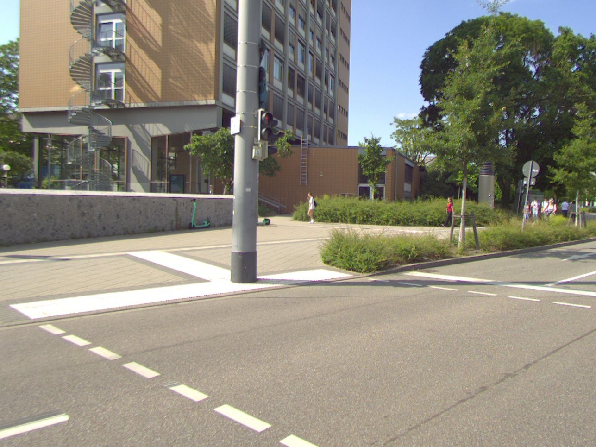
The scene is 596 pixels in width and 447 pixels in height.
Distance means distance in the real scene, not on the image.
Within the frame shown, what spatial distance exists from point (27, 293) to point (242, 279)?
3.45m

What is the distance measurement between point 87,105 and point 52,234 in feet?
71.1

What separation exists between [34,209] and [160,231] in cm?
463

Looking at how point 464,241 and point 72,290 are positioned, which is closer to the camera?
point 72,290

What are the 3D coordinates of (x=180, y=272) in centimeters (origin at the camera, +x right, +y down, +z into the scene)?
(-236, 94, 935)

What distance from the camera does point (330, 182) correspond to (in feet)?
113

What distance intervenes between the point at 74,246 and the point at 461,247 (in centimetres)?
1063

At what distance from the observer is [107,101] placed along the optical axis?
32.9 metres

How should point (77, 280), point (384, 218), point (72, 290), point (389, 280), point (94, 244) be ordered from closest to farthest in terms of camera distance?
1. point (72, 290)
2. point (77, 280)
3. point (389, 280)
4. point (94, 244)
5. point (384, 218)

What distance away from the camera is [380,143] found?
28.2 m

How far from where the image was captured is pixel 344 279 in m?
9.24

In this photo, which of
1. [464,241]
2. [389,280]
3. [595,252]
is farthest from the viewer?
[595,252]

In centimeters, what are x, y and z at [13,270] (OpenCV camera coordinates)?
(-541, 85, 893)

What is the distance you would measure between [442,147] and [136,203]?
33.5 ft

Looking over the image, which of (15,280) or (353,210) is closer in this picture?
(15,280)

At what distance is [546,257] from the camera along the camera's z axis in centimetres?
1323

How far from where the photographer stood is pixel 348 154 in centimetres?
3397

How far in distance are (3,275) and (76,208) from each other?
5.64m

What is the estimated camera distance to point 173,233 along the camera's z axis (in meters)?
16.0

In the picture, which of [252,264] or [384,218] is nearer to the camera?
[252,264]

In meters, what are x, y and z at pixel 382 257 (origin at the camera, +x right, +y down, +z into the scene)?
(1.91, 0.74, 10.34)

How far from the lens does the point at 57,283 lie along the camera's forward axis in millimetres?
8017

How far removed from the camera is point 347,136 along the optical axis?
72209 millimetres
